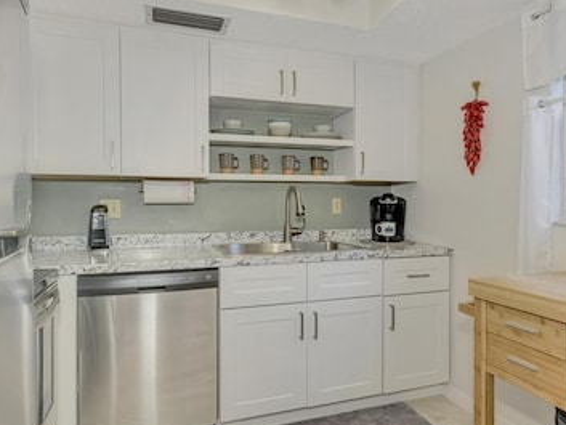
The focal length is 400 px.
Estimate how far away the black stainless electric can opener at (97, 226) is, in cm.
232.6
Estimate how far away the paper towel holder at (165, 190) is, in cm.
244.9
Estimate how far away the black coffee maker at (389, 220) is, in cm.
285.5
